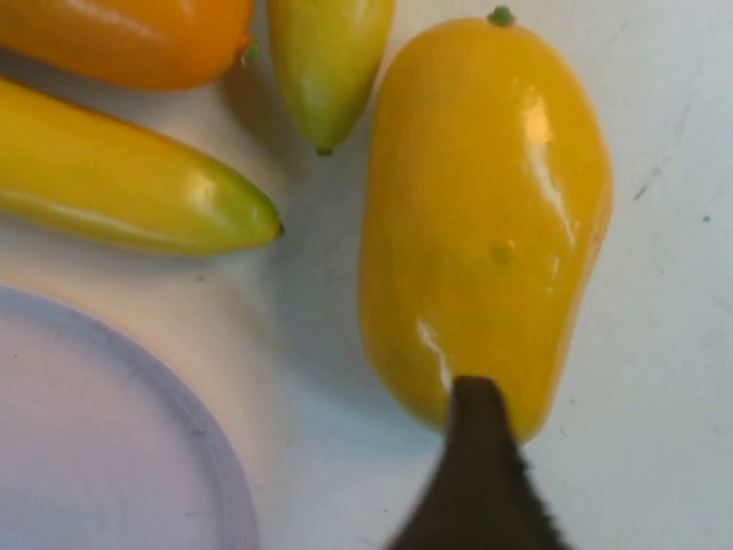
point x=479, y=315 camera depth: 157 millimetres
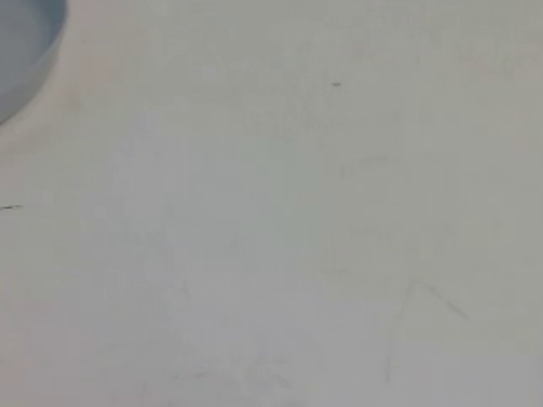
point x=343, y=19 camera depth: 497 millimetres
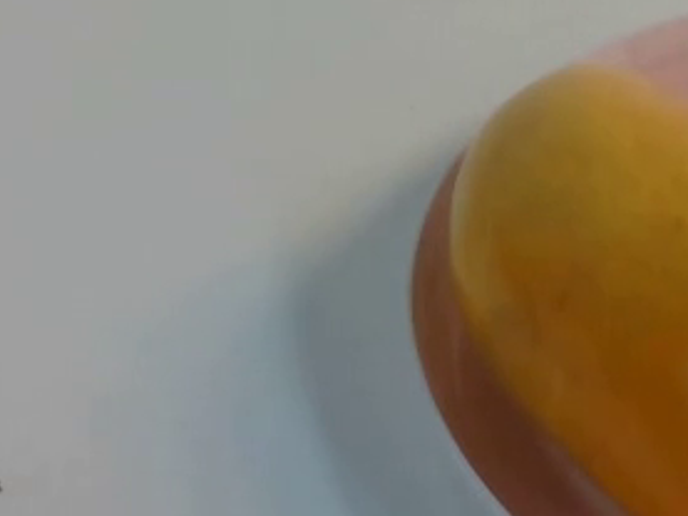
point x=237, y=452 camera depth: 284 millimetres
